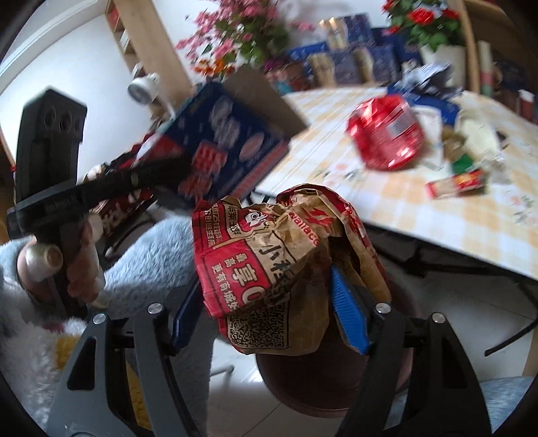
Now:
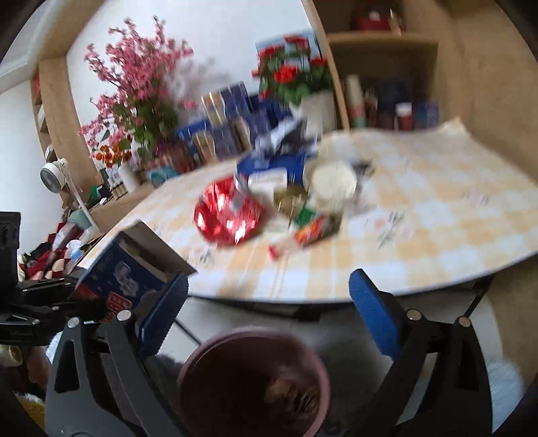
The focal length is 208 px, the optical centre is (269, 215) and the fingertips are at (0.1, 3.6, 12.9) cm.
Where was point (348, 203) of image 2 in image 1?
[494, 168]
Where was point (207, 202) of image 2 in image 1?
[362, 116]
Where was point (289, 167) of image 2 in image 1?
[441, 109]
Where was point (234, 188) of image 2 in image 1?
[400, 109]
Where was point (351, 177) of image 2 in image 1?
[495, 143]
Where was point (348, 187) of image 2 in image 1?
[496, 152]
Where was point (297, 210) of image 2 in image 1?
[457, 154]
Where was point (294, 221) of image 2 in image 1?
[449, 165]
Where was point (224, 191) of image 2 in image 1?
[385, 109]
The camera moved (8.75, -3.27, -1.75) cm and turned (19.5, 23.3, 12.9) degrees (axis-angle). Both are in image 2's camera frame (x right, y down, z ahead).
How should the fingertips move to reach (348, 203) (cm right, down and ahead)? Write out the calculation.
Same point in image 1: (494, 168)
Lens distortion: too large to triangulate
Estimated depth ~ 29.5 cm
Right of the camera ~ 11.8 cm
Down from the camera ~ -1.8 cm
From the fingertips = (right, down, depth) - fingertips = (11.8, -1.8, 29.5) - (0.1, 3.6, 12.9) = (11.7, -5.4, 16.6) cm
Between the fingers? no
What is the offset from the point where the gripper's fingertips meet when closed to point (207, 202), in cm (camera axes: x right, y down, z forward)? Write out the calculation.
Same point in image 1: (362, 116)
Lens distortion: too large to triangulate
Estimated depth ~ 30.3 cm
Right of the camera ~ -9.4 cm
Down from the camera ~ -2.0 cm
From the fingertips = (right, down, depth) - fingertips = (-9.4, -2.0, 30.3) - (0.1, 3.6, 12.9) = (-9.5, -5.6, 17.4) cm
Between the fingers? no
